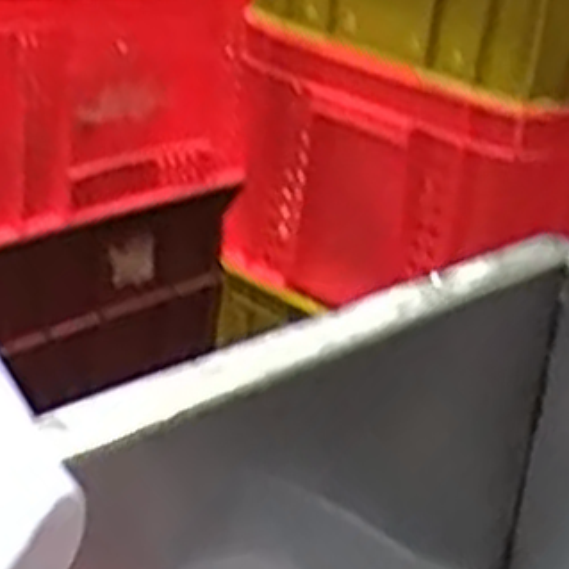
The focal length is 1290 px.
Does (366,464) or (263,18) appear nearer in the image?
(366,464)

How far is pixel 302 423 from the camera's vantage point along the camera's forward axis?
0.854 metres

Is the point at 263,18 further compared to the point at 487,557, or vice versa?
the point at 263,18

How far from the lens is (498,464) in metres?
0.777

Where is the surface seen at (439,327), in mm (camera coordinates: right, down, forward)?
(95, 26, 792)

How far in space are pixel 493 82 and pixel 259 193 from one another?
0.311m

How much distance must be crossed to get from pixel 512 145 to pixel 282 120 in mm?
265

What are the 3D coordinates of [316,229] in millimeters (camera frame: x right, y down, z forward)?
(32, -53, 1266)

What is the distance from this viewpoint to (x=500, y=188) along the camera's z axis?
45.12 inches

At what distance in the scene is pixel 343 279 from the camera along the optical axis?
125.7cm

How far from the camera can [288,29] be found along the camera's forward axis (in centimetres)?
125.0

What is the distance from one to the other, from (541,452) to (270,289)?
1.933 ft

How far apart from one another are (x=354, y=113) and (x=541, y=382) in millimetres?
514

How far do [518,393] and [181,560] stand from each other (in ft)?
0.725

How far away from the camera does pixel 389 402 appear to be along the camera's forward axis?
32.33 inches

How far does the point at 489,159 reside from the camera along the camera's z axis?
1112 mm

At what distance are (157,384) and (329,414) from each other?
14.07 inches

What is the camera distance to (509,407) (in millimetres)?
766

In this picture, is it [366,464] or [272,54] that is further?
[272,54]

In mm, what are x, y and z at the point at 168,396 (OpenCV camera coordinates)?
(-43, 43, 498)

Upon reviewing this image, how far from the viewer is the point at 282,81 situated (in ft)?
4.137
